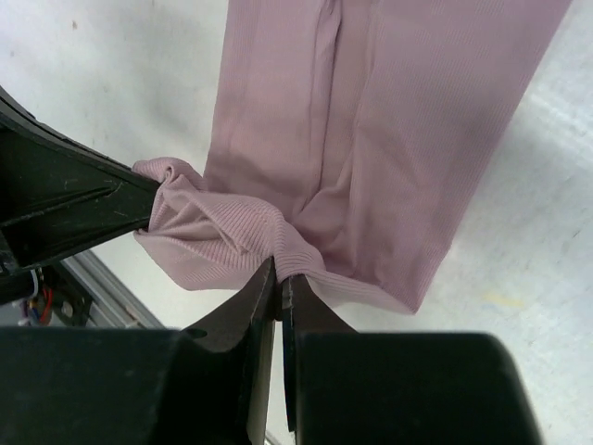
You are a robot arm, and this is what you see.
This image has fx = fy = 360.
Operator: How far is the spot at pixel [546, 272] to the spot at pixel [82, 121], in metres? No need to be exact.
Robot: 0.41 metres.
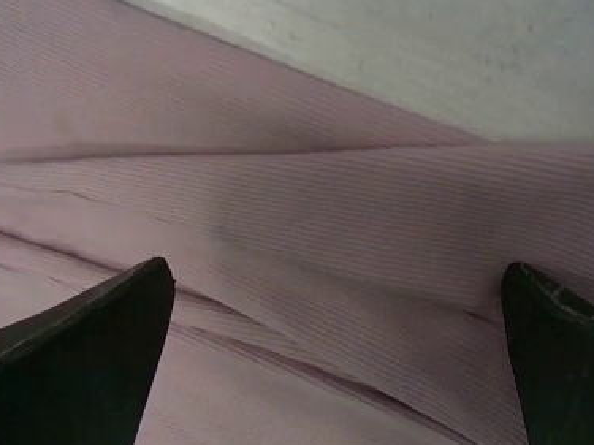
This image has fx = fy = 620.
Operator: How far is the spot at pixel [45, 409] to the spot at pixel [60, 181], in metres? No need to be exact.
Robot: 0.12 metres.
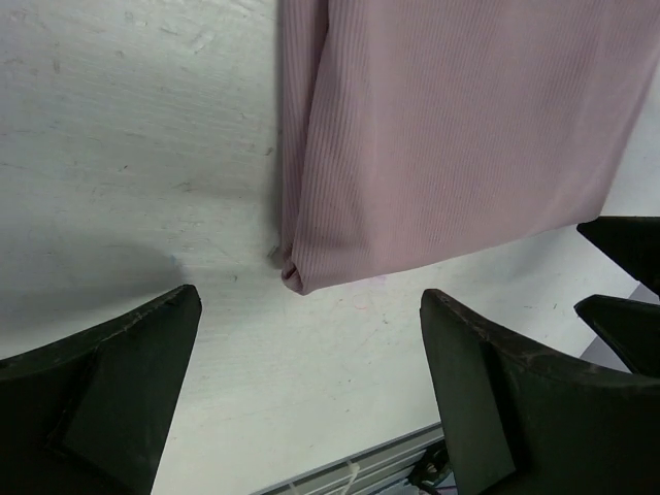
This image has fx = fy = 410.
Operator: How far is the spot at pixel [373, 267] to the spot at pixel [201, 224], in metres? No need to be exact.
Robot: 0.08 metres.
